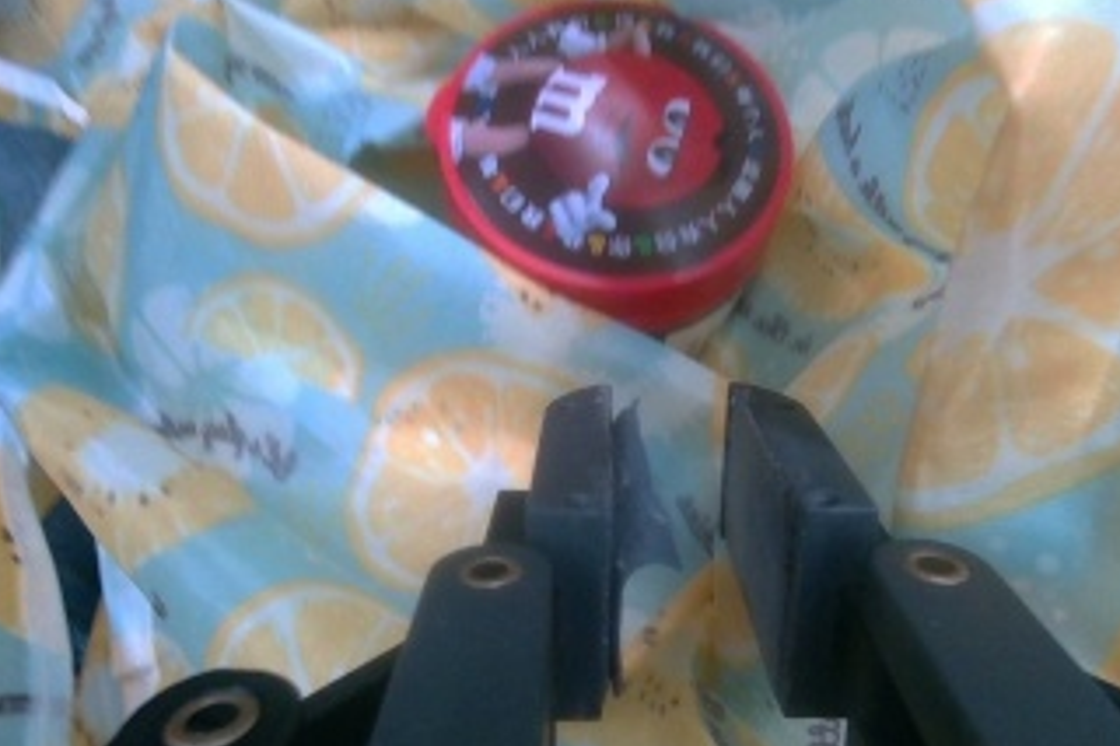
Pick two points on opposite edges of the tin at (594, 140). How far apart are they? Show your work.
Physical span ≈ 6.3 cm
Opposite edges: (452, 75), (773, 224)
Apparent span = sqrt((773 - 452)^2 + (224 - 75)^2) = 354 px
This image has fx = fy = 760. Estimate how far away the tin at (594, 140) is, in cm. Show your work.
Depth = focal length * physical span / apparent span = 760 * 6.3 / 354 = 13.5 cm
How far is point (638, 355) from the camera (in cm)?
11.3
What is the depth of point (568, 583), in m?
0.074
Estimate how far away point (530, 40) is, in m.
0.139
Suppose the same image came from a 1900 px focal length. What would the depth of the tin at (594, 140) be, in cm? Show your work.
Depth = focal length * physical span / apparent span = 1900 * 6.3 / 354 = 33.8 cm
